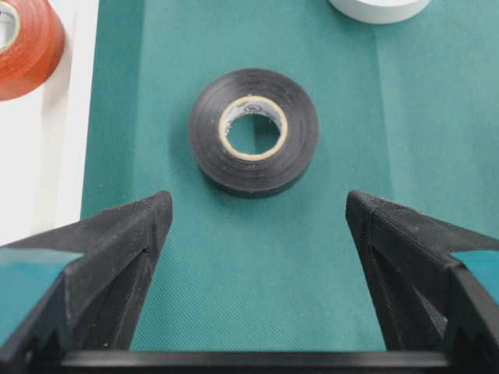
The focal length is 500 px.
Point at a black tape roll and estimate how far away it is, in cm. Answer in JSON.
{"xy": [248, 91], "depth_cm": 26.9}
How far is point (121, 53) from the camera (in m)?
0.298
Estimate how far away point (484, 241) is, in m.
0.106
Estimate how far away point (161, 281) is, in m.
0.261
